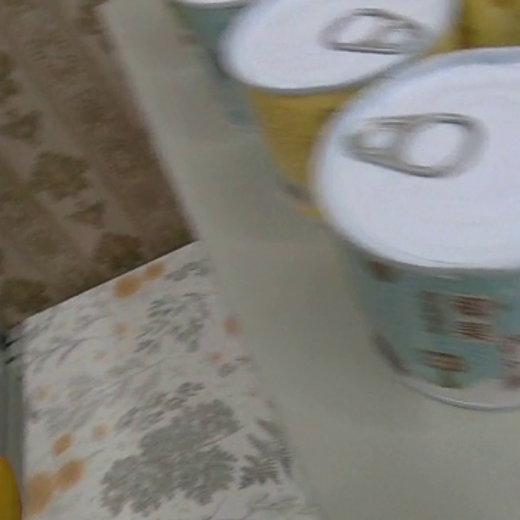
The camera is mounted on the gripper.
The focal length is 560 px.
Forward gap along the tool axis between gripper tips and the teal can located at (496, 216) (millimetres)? about 40 mm
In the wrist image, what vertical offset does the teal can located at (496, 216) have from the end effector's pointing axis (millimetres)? 32 mm up
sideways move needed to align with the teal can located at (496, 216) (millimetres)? 42 mm right
